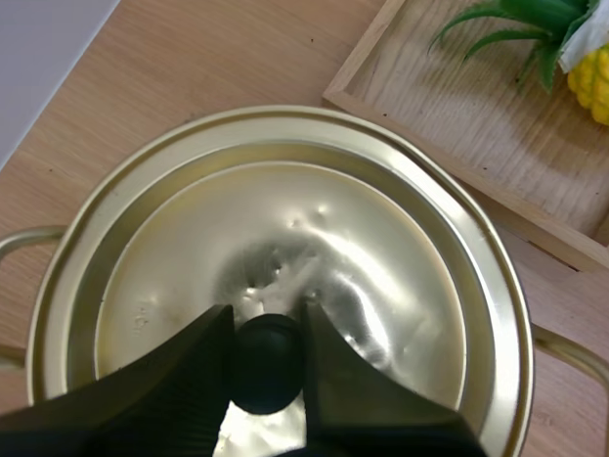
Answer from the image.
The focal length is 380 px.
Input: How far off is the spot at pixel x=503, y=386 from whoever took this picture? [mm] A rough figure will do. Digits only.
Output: 124
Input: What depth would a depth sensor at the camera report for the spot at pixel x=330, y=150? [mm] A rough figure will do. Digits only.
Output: 135
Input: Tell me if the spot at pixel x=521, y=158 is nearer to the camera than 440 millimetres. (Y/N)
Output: Y
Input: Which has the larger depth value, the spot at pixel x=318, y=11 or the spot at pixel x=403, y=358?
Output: spot at pixel x=318, y=11
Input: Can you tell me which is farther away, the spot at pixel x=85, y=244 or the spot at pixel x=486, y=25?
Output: spot at pixel x=486, y=25
